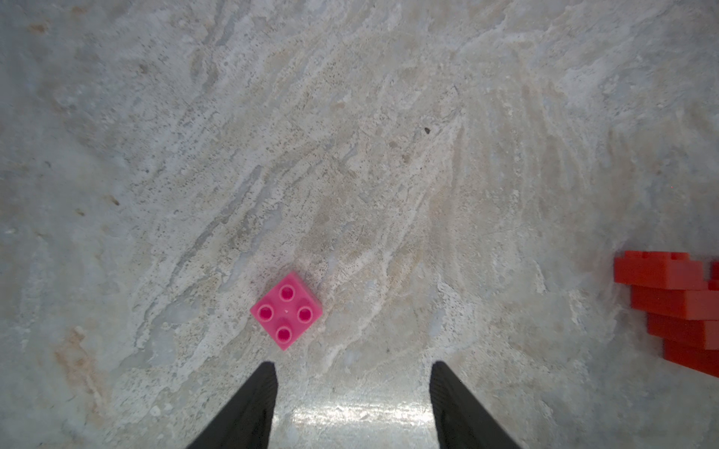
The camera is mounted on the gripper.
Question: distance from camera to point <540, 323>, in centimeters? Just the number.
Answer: 19.1

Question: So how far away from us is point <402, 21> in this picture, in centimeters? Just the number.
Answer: 18.8

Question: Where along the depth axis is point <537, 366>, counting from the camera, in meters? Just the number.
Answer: 0.190

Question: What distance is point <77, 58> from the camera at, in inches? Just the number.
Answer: 6.4

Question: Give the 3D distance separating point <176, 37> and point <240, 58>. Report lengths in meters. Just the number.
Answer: 0.043

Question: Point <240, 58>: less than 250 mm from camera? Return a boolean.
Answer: True

